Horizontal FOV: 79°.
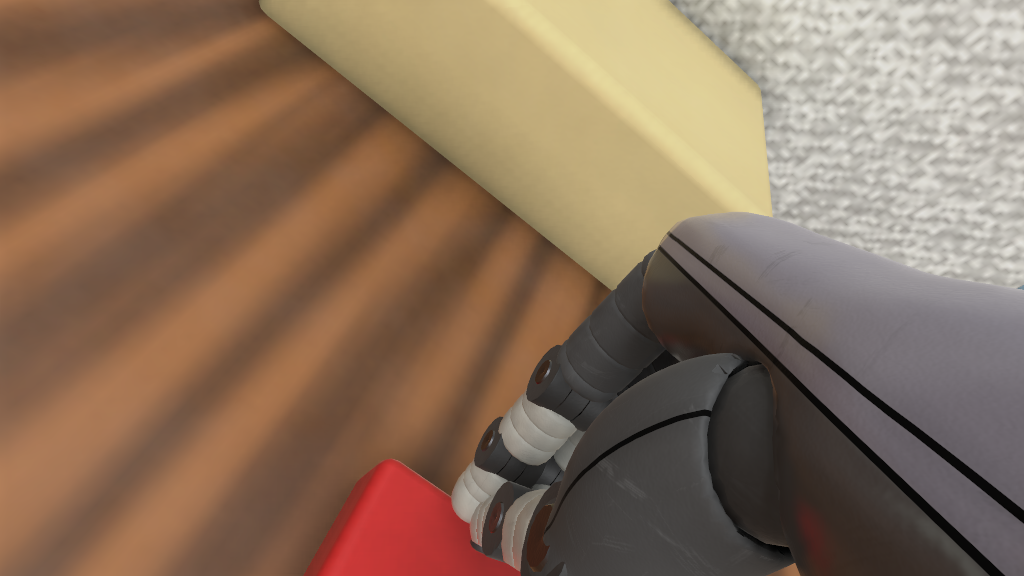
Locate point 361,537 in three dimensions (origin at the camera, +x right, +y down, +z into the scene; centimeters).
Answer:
(-4.2, 7.0, 17.3)

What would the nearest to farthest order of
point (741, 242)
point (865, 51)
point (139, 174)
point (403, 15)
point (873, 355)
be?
1. point (873, 355)
2. point (741, 242)
3. point (139, 174)
4. point (403, 15)
5. point (865, 51)

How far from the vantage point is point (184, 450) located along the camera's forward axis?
18.2cm

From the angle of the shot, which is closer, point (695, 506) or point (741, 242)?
point (695, 506)

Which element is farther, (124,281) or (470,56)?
(470,56)

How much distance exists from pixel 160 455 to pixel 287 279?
79 millimetres

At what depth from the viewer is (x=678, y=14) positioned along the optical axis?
0.437m

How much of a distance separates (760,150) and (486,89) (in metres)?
0.175

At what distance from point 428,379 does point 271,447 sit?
0.224 ft

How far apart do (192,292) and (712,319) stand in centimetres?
18.3

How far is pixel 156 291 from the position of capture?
20.3 cm

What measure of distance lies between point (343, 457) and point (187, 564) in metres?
0.055

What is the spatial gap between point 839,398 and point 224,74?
11.32 inches

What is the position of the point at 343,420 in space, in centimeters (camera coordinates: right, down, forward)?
(-5.9, 4.6, 21.7)

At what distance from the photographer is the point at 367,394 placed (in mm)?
228

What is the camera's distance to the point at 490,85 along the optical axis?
30.5 centimetres

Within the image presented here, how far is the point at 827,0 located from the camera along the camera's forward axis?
0.417 meters

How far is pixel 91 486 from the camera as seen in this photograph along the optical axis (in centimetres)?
16.4

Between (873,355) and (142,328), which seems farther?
(142,328)

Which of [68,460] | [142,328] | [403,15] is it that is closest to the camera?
[68,460]

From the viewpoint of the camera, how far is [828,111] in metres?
0.459

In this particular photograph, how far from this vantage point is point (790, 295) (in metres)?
0.078

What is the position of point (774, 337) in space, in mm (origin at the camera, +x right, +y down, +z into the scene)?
(32, 6, 75)
